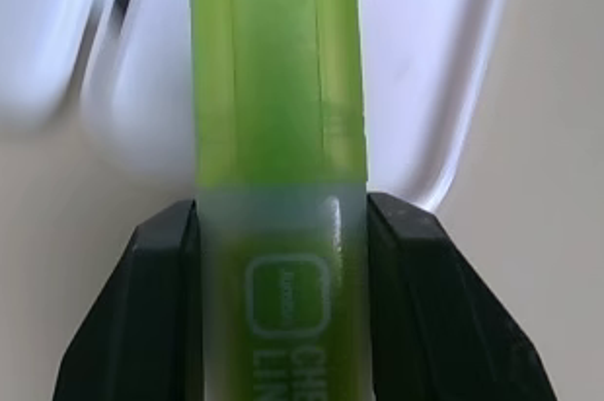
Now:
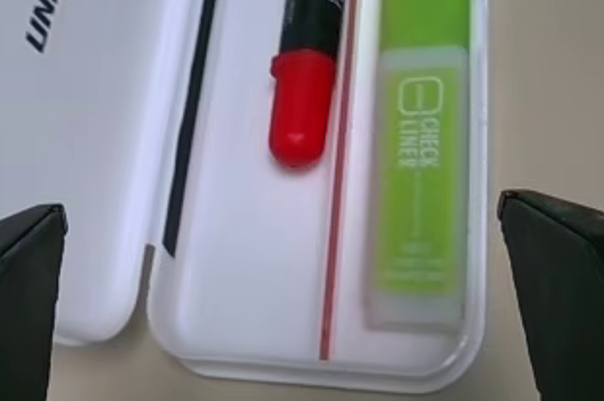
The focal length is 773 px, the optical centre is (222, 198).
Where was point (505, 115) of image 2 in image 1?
out of view
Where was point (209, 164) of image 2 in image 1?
out of view
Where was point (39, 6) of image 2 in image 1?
out of view
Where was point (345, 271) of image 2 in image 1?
hidden
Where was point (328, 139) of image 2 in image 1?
out of view
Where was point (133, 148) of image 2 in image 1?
out of view
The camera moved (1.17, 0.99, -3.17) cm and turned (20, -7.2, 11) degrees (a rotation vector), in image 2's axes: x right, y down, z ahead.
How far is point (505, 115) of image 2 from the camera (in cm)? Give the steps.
In image 1: out of view, so can't triangulate
Estimated depth ≈ 21.7 cm
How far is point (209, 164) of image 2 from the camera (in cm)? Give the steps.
In image 1: out of view, so can't triangulate
Estimated depth ≈ 23.1 cm
